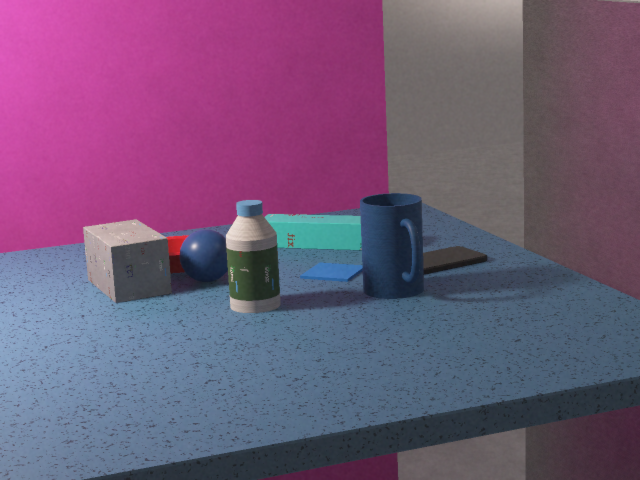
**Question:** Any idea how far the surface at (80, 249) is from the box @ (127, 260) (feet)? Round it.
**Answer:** approx. 1 ft

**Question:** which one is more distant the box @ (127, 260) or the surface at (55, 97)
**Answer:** the surface at (55, 97)

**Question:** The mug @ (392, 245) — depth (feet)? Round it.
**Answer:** approx. 5 ft

